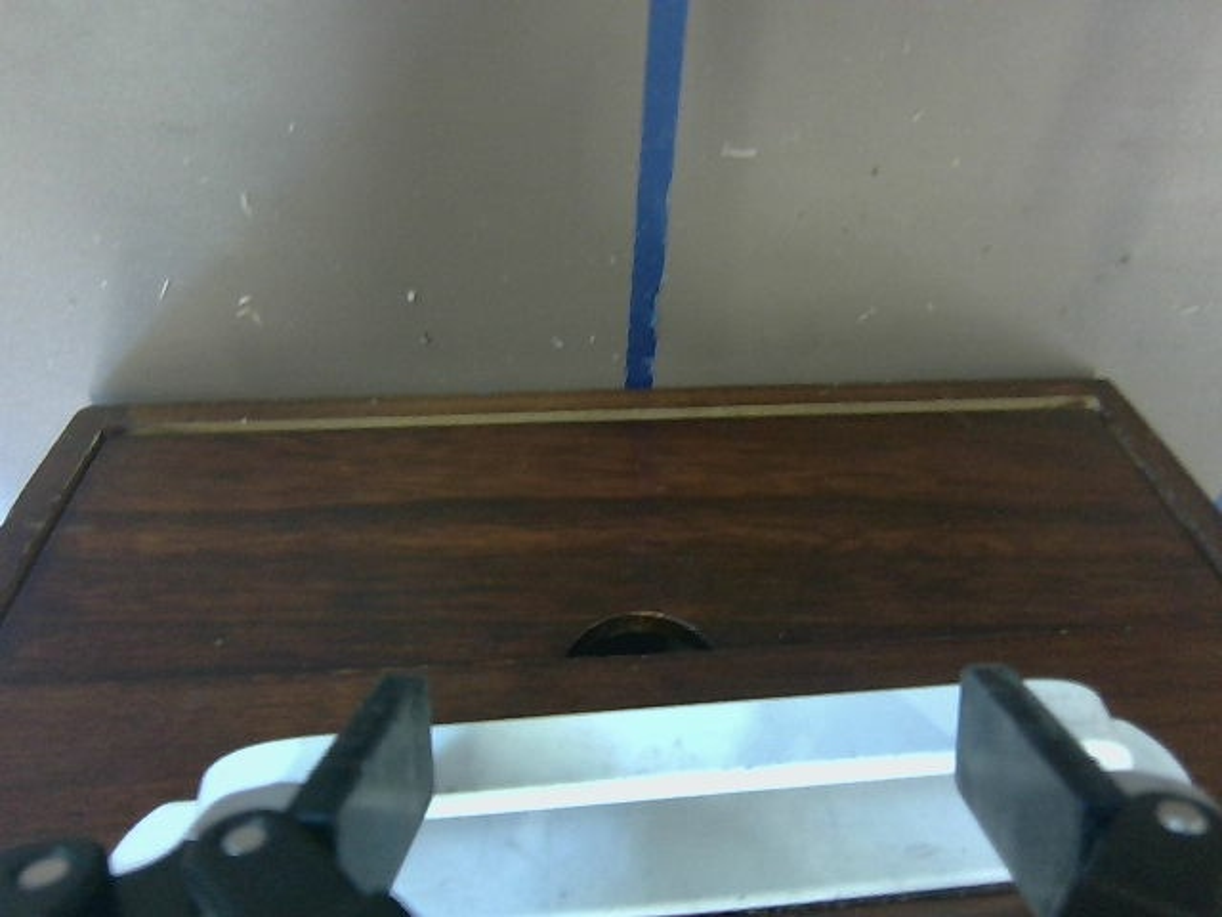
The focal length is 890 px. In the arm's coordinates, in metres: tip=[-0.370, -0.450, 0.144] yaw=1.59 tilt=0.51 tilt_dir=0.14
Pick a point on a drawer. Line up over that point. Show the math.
Drawer: pixel (611, 537)
Where the gripper would land: (636, 260)
Error right in the image ~ -0.012 m
Error up in the image ~ -0.050 m
Image right, in the arm's axes = (cos(yaw), sin(yaw)) = (cos(1.59), sin(1.59)) = (-0.019, 1.000)
Image up, in the arm's axes = (-sin(yaw), cos(yaw)) = (-1.000, -0.019)
Move = error right * image right + error up * image up = -0.012 * (-0.019, 1.000) + (-0.050) * (-1.000, -0.019) = (0.050, -0.011) m
Goal = tip + move = (-0.370, -0.450) + (0.050, -0.011) = (-0.320, -0.461) m
Length of the move = sqrt(0.050**2 + (-0.011)**2) = 0.051 m
Lined up before the move (within 0.02 m)? 0.051 >= 0.02, so no
